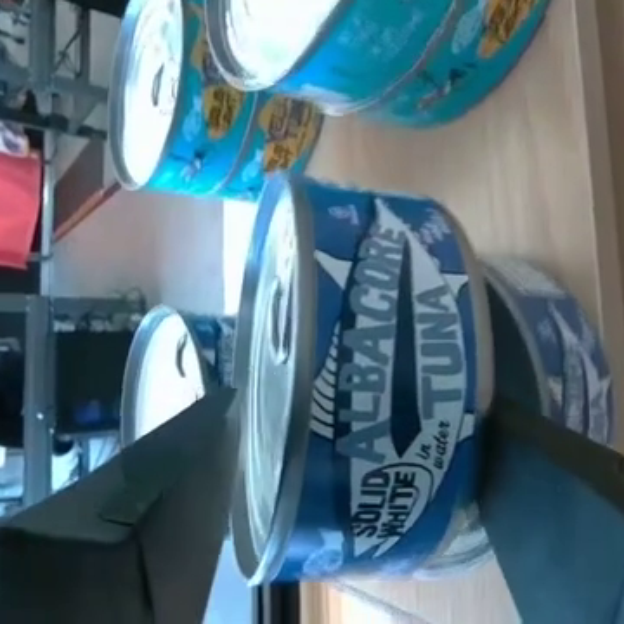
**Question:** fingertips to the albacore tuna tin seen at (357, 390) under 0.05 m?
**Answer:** Yes.

